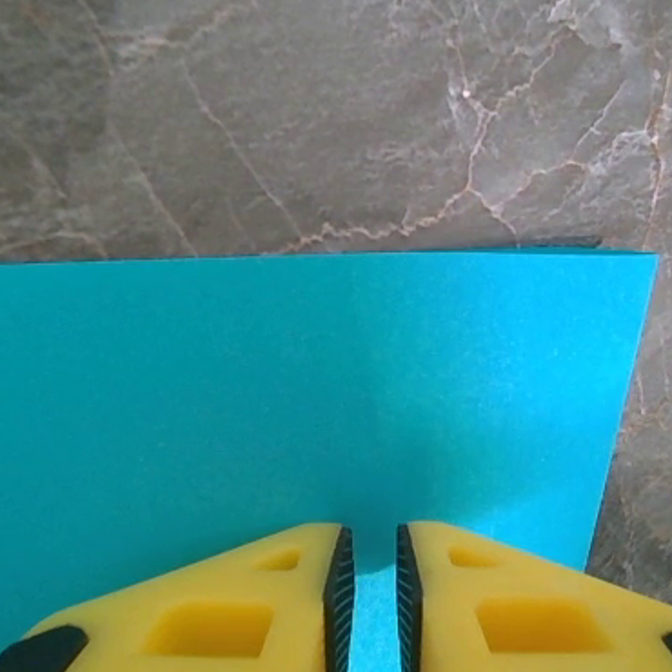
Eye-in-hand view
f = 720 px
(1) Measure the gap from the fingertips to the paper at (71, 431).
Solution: 44 millimeters
